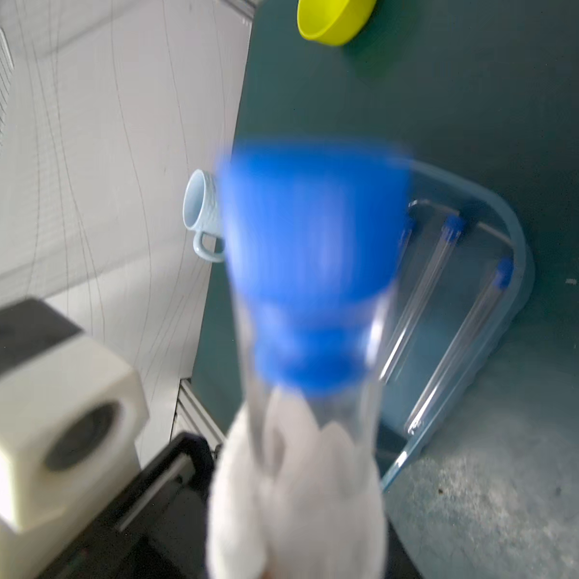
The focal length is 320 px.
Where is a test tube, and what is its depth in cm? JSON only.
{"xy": [452, 227], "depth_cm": 27.4}
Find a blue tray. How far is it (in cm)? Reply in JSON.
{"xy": [488, 246], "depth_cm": 25.5}
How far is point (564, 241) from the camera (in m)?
0.222
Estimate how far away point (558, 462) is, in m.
0.210
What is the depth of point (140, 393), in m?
0.091
